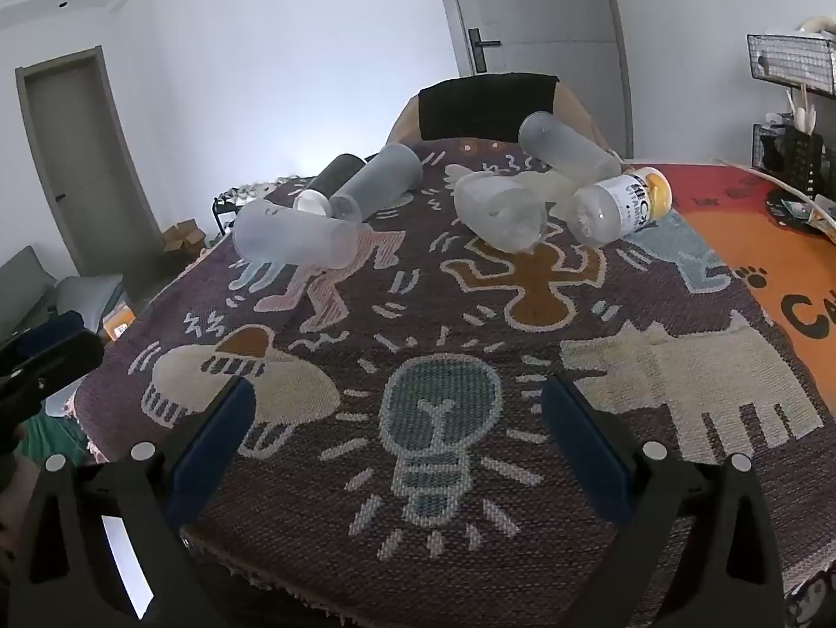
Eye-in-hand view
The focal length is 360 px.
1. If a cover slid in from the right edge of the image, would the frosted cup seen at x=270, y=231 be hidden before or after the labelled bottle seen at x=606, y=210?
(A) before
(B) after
B
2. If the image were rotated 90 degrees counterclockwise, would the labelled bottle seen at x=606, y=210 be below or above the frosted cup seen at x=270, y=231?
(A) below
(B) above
B
